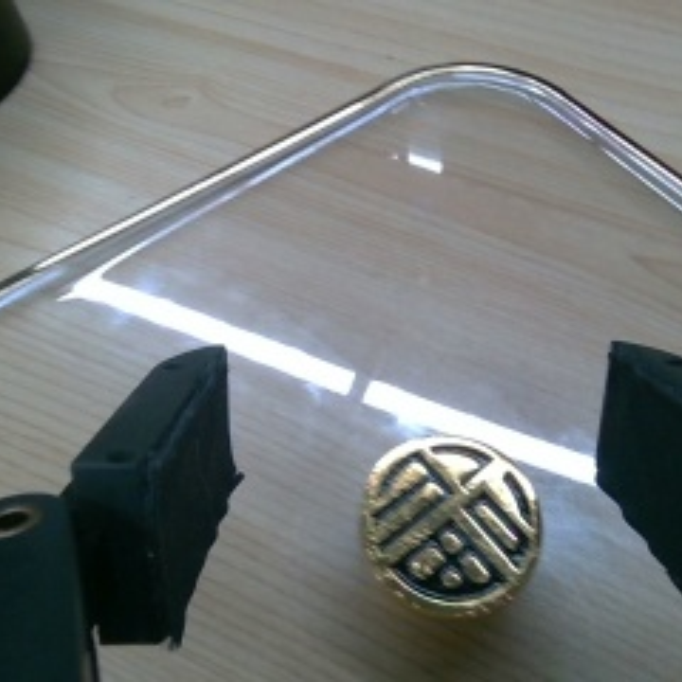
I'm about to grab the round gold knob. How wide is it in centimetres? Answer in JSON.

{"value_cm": 3.4}

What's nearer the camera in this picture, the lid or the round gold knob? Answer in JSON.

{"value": "round gold knob"}

